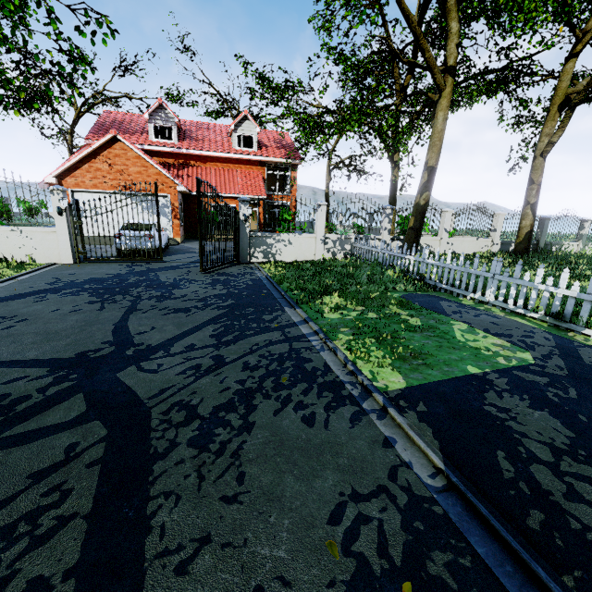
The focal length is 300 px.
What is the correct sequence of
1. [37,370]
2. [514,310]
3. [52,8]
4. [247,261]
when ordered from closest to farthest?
1. [37,370]
2. [52,8]
3. [514,310]
4. [247,261]

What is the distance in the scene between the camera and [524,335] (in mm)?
5188

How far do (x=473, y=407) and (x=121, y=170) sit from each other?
64.6ft

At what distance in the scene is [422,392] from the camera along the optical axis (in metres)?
3.51

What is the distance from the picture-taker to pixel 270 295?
7609 millimetres

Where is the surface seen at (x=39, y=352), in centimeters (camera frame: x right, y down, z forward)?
(-355, 79, 409)

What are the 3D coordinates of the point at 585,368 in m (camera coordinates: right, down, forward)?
(3.96, 0.99, 4.05)

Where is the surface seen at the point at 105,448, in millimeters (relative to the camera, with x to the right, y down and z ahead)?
(-1622, 1298, 2525)

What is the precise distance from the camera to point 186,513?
2.01 meters

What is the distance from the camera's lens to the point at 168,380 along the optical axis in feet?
11.7

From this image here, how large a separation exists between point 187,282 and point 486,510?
8.02 m

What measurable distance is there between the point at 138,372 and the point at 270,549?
2702 mm

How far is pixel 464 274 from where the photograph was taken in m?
7.64

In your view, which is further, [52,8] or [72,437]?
[52,8]

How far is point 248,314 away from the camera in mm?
6066

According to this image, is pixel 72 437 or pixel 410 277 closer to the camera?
pixel 72 437

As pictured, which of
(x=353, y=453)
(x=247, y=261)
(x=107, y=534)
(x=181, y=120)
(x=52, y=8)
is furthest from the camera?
(x=181, y=120)

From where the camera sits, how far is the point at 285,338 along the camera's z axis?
498cm

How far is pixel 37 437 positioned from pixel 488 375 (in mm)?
4952

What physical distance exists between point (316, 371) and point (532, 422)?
2.34 m

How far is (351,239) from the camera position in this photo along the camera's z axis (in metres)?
13.5

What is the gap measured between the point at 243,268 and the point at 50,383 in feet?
26.2

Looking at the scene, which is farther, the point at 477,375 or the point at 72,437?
the point at 477,375
